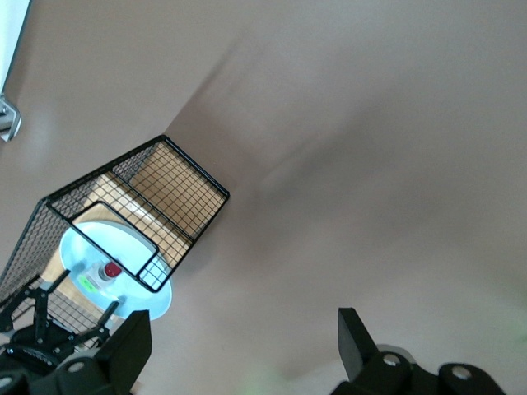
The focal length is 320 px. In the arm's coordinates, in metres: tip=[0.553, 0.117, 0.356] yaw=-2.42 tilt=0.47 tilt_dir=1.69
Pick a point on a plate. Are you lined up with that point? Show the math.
Plate: pixel (118, 239)
Going straight down, the gripper lands at: (322, 126)
Gap right in the image ≈ -0.250 m
Gap up in the image ≈ -0.125 m
Image right, in the arm's axes = (cos(yaw), sin(yaw)) = (cos(-2.42), sin(-2.42)) = (-0.751, -0.661)
Image up, in the arm's axes = (-sin(yaw), cos(yaw)) = (0.661, -0.751)
Move = gap right × image right + gap up × image up = -0.250 × (-0.751, -0.661) + (-0.125) × (0.661, -0.751) = (0.105, 0.259) m
New position = tip + move = (0.553, 0.117) + (0.105, 0.259) = (0.658, 0.376) m
Length of the move = √(0.105² + 0.259²) = 0.279 m
Lined up (within 0.02 m)? 0.279 ≥ 0.02, so no
